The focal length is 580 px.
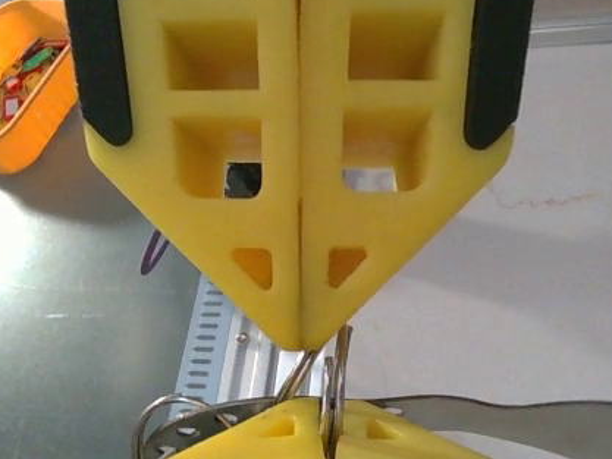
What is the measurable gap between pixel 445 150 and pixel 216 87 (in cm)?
3.4

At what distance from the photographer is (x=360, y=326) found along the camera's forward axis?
0.495 m

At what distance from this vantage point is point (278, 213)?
0.239 feet

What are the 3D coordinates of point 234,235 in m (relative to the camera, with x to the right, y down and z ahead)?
(-0.009, 0.001, 0.074)

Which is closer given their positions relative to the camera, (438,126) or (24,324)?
(438,126)

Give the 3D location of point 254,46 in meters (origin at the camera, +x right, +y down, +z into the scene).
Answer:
(-0.006, -0.023, 0.072)

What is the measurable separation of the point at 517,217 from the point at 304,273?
1.567 ft

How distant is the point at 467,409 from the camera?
437mm

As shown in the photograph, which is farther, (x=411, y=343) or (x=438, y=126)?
(x=411, y=343)

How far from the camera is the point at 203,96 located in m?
0.070

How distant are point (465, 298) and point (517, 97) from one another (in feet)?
1.434

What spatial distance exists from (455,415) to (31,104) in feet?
1.803

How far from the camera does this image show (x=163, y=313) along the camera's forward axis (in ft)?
1.787

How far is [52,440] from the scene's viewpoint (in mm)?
503

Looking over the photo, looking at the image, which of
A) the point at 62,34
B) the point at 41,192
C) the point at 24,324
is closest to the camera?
the point at 24,324

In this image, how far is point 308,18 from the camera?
0.221ft

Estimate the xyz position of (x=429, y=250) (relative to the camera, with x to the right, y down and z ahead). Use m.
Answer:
(0.111, 0.018, 0.516)

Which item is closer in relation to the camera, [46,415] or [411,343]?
[411,343]

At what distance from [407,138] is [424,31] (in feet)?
0.047

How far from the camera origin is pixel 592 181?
516 millimetres

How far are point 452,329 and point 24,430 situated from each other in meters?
0.383

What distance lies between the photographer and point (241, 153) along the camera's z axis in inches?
3.34

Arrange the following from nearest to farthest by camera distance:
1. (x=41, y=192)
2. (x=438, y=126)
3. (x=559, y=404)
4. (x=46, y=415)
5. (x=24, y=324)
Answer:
1. (x=438, y=126)
2. (x=559, y=404)
3. (x=46, y=415)
4. (x=24, y=324)
5. (x=41, y=192)
